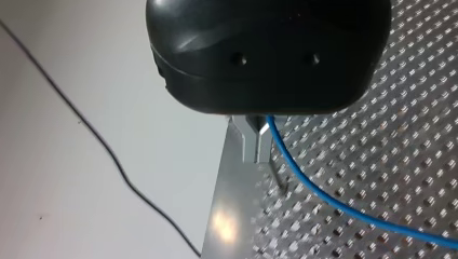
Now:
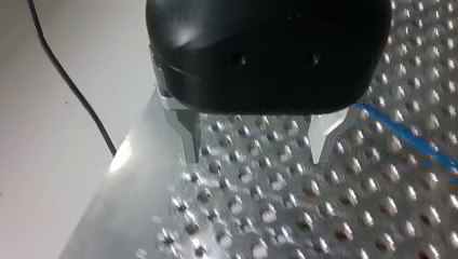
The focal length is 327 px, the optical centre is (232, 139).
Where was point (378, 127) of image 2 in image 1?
[371, 227]
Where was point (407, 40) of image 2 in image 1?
[385, 149]
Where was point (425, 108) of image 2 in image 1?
[400, 210]
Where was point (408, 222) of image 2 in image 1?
out of view
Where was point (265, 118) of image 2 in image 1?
[294, 223]
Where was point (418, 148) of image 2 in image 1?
[397, 242]
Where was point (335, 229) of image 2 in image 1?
out of view
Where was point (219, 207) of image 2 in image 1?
out of view
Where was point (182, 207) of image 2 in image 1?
out of view
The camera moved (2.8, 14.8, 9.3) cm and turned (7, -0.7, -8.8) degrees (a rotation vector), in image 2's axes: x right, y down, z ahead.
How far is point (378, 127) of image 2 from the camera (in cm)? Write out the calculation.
Same point in image 1: (371, 227)
Lens distortion: small
Without the rotation = (371, 227) rotated by (-7, 0.7, 8.8) degrees = (363, 294)
Shift in y = 294 - 127 = 167 px
Pixels from centre = 294 - 139 = 155 px
Depth = (focal length × move down - pixels from centre × move ahead) / shift = (327 × 14.8 - 155 × 9.3) / 167 = (4839.6 - 1441.5) / 167 = 3398.1 / 167 = 20.3 cm
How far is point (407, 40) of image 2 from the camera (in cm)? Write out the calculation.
Same point in image 1: (385, 149)
Lens distortion: small
Without the rotation = (385, 149) rotated by (-7, 0.7, 8.8) degrees = (386, 214)
Shift in y = 214 - 40 = 174 px
Pixels from centre = 214 - 139 = 75 px
Depth = (focal length × move down - pixels from centre × move ahead) / shift = (327 × 14.8 - 75 × 9.3) / 174 = (4839.6 - 697.5) / 174 = 4142.1 / 174 = 23.8 cm
